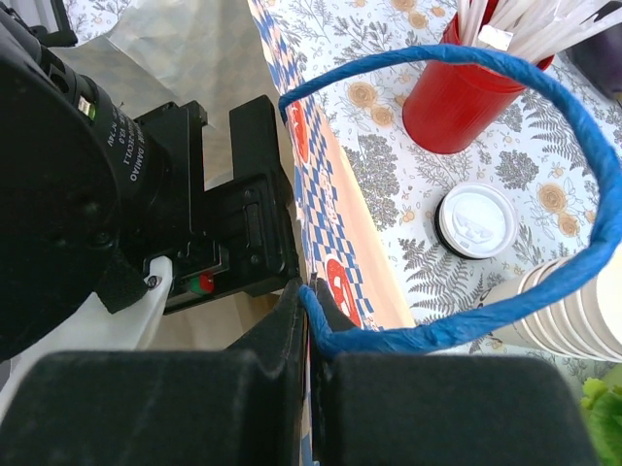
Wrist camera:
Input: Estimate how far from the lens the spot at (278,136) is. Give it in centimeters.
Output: Roughly 18.6 cm
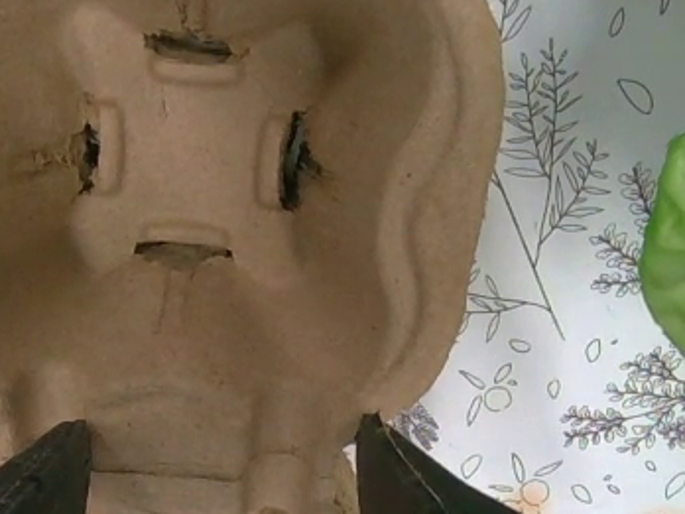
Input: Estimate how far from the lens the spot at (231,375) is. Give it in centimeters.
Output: Roughly 14.9 cm
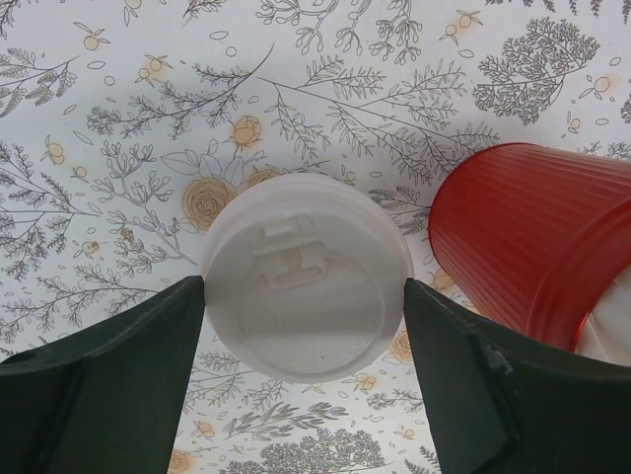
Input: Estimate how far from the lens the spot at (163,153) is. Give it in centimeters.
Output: Roughly 25.5 cm
